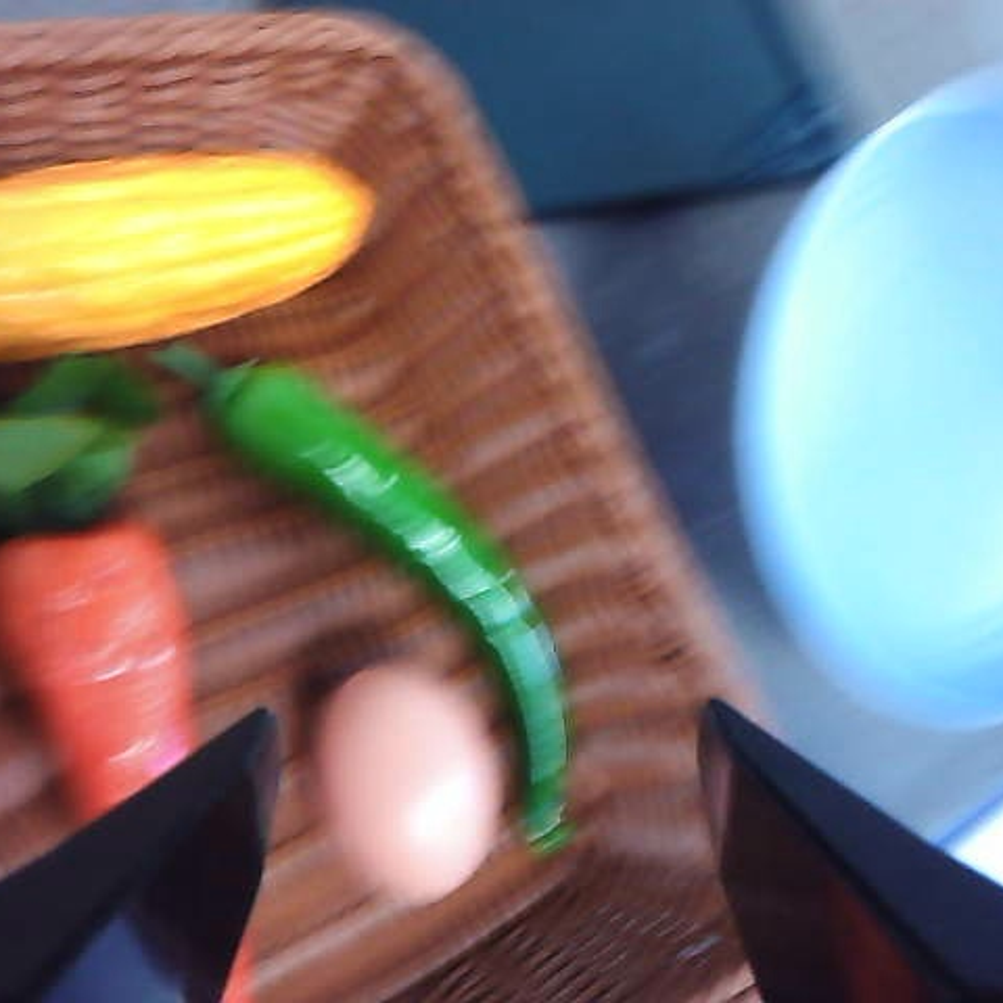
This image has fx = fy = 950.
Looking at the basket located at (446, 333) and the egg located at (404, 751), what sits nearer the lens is the egg.
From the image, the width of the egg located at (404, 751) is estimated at 47 mm.
